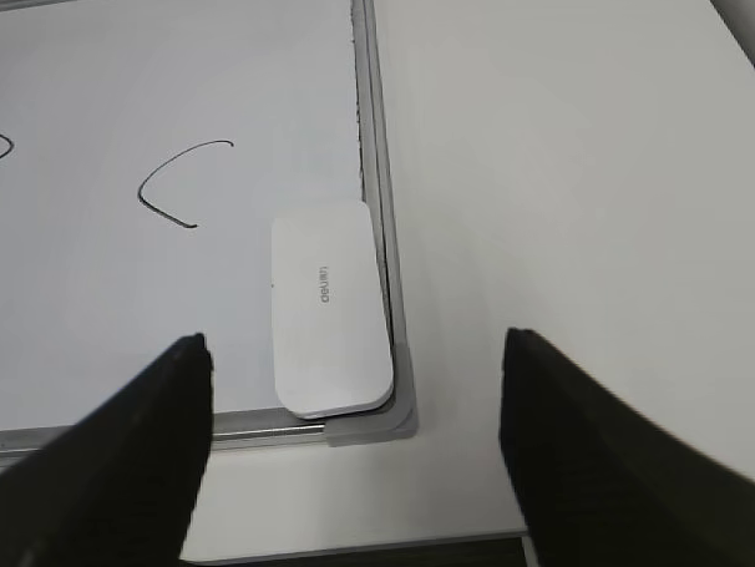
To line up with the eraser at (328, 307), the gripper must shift left.
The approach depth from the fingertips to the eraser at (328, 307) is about 19.5 cm.
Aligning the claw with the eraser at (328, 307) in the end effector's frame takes 1.1 cm to the left and 9.8 cm down.
